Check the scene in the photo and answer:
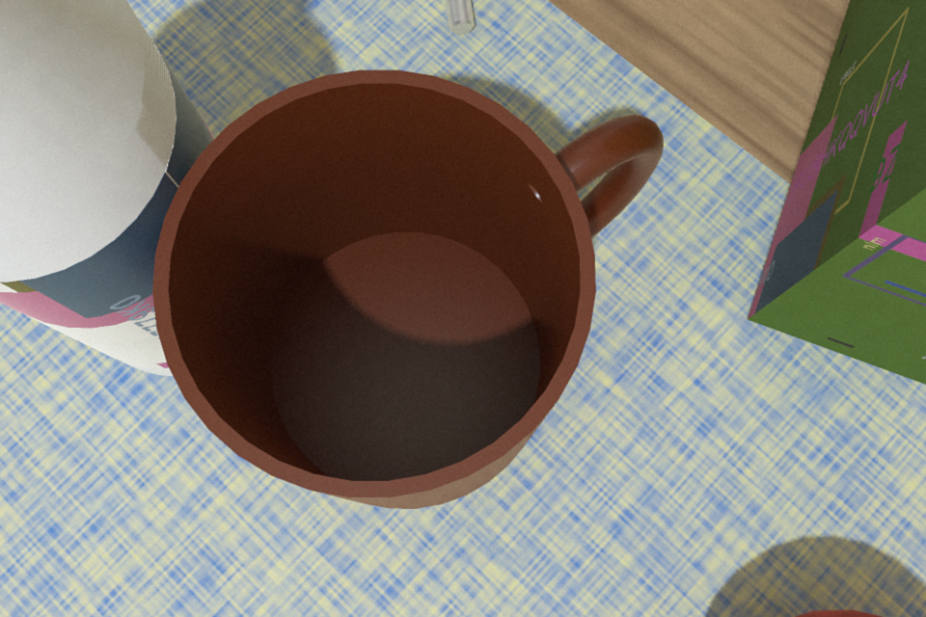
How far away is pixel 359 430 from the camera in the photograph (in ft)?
0.912

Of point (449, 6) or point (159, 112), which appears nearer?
point (159, 112)

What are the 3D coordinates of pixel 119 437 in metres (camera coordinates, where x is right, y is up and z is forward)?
(-0.101, -0.038, 0.282)

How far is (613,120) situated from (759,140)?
4.31 inches

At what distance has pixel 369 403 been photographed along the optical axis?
0.280 metres

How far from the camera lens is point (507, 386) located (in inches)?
11.06

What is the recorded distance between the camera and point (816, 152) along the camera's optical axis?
27.8 cm

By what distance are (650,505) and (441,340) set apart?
7.7cm

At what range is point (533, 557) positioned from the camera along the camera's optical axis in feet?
0.899

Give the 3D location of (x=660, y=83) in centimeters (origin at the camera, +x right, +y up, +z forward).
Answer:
(6.3, 7.2, 30.6)

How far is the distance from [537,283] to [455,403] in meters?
0.048

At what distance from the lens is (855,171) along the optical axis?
22.9cm

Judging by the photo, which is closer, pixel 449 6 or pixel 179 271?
pixel 179 271

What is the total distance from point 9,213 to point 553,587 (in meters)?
0.180

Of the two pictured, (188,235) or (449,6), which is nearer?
(188,235)

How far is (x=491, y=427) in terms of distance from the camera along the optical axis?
278 millimetres

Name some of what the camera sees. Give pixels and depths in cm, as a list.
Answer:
- mug [387,281]: 28.8 cm

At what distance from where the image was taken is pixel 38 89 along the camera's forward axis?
0.147 metres
